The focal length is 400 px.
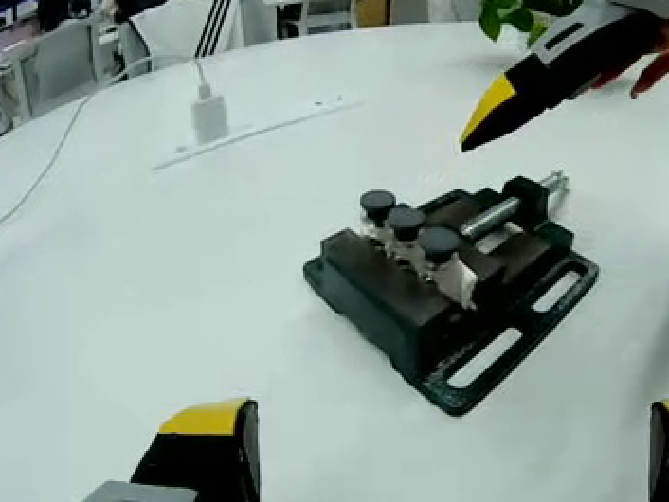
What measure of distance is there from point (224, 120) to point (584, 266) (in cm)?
40.1

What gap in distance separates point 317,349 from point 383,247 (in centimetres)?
6.6

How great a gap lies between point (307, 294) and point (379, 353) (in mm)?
63

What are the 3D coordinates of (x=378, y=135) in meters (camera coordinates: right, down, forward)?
(0.045, -0.128, 0.431)

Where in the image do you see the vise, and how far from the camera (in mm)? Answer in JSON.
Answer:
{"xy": [452, 283], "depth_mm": 186}

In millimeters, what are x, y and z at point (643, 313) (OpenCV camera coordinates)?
(193, 43, 198)

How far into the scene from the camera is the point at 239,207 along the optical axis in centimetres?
33.6

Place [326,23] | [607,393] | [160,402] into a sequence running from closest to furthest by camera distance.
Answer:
[607,393] < [160,402] < [326,23]

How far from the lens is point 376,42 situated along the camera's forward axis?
0.901 meters

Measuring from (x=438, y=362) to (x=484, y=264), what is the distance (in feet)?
0.180

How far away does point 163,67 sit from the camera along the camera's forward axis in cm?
90.0

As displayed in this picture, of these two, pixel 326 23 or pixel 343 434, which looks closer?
pixel 343 434

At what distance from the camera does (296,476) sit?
16.0cm

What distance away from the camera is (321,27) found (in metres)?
2.952

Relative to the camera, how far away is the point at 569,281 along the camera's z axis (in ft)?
0.750

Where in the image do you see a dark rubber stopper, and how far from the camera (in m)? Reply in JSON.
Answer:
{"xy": [408, 226], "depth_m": 0.187}

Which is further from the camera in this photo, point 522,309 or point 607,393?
point 522,309

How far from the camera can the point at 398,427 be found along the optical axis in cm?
17.4

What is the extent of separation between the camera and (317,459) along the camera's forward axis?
0.166 m
